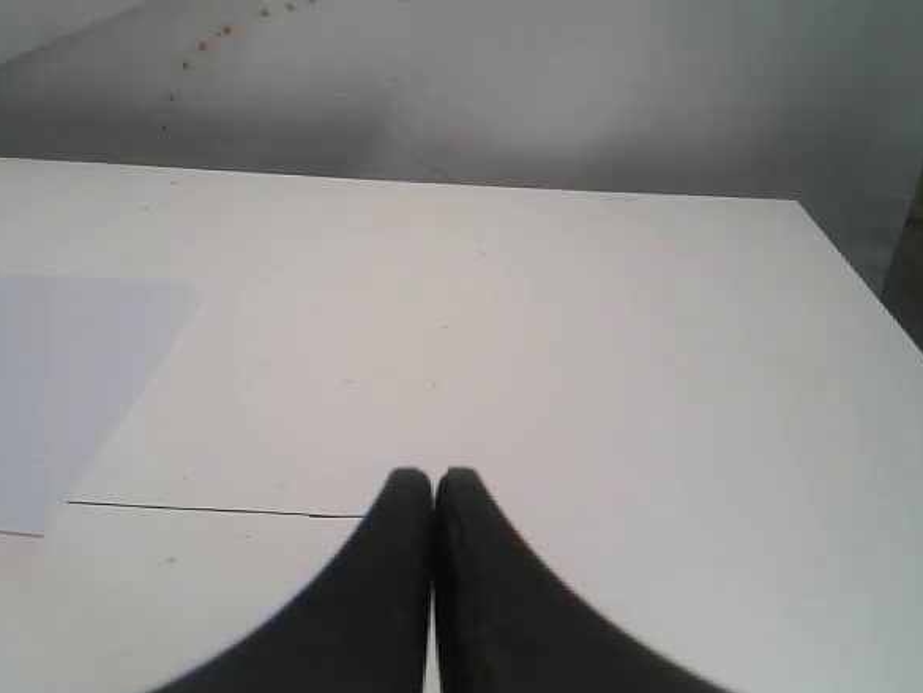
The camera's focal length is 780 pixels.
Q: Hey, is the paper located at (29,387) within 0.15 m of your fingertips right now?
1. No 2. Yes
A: 1
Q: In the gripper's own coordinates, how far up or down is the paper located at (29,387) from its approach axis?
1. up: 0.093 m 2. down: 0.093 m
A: 2
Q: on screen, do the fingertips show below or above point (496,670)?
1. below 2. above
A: 2
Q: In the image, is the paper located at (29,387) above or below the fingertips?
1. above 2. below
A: 1
